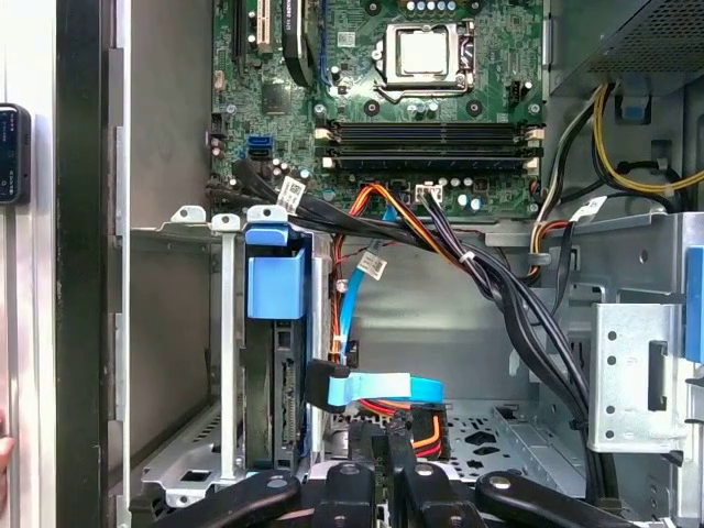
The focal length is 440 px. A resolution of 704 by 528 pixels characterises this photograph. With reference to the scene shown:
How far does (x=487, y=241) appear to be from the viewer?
32.3 centimetres

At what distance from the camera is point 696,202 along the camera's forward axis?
29.3cm

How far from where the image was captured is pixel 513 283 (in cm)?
25.1

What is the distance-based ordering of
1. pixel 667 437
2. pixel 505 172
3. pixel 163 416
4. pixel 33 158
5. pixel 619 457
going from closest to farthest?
pixel 667 437
pixel 619 457
pixel 163 416
pixel 505 172
pixel 33 158

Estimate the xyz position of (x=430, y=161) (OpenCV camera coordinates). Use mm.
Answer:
(53, -73, 294)

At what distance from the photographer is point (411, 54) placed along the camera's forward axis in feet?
1.03

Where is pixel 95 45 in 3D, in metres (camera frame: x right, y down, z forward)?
(-0.100, -0.087, 0.168)

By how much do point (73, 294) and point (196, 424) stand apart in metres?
0.12

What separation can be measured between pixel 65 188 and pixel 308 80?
174mm

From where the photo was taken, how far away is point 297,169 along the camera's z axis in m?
0.32

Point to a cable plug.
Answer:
(426, 432)

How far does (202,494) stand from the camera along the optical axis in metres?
0.18

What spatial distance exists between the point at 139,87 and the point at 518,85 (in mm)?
246

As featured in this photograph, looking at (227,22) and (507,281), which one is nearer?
(507,281)

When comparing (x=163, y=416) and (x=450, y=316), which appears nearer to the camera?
(x=163, y=416)

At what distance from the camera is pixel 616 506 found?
0.555 feet

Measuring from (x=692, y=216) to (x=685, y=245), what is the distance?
1.2 cm

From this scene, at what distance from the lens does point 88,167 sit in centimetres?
16.9

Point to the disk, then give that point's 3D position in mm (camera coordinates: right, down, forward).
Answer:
(272,387), at (-35, 52, 192)
